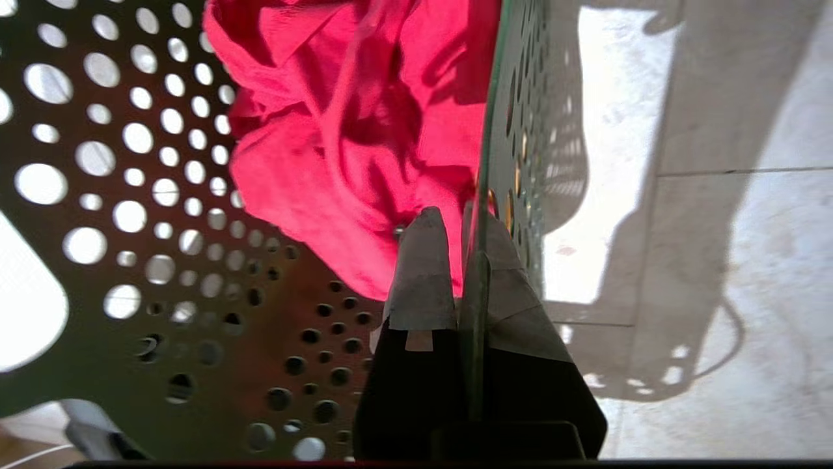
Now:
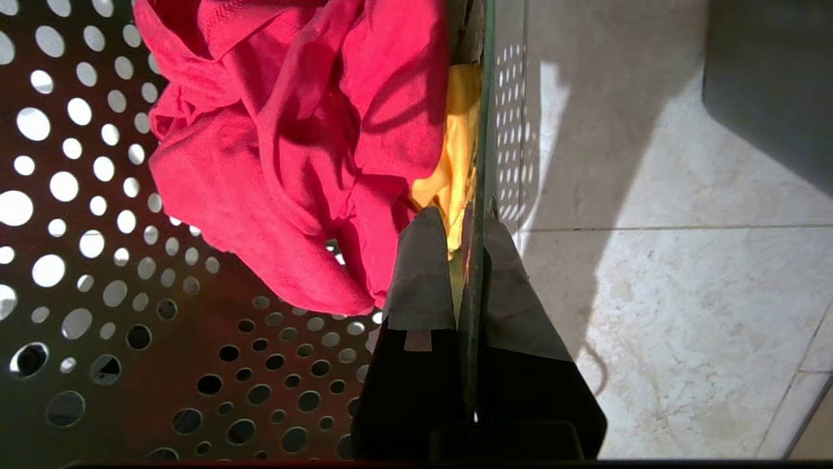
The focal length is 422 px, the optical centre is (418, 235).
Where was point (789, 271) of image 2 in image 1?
out of view
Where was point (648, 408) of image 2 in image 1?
[795, 381]
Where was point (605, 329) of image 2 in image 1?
[751, 290]
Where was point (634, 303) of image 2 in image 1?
[794, 259]
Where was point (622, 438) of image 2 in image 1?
[754, 412]
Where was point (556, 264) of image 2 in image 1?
[697, 214]
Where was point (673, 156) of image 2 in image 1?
out of view
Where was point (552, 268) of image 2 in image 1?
[692, 218]
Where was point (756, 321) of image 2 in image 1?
out of view
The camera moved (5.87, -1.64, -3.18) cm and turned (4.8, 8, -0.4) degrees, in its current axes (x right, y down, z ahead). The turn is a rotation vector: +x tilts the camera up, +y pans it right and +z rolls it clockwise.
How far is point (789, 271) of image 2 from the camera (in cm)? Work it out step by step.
Same point in image 1: out of view, so can't triangulate
Estimated depth ≈ 44.7 cm
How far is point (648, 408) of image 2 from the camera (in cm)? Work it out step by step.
Same point in image 1: (795, 381)
Lens distortion: small
Corrected for the turn = (795, 381) rotated by (-4.8, -8, 0.4) degrees = (709, 406)
Disparity in x = 709 - 648 = 61 px
Pixels from centre = 709 - 418 = 291 px
Depth = (focal length × move right - pixels from centre × move ahead) / disparity = (422 × 5.87 - 291 × (-3.18)) / 61 = (2477.14 - (-925.38)) / 61 = 3402.52 / 61 = 55.8 cm
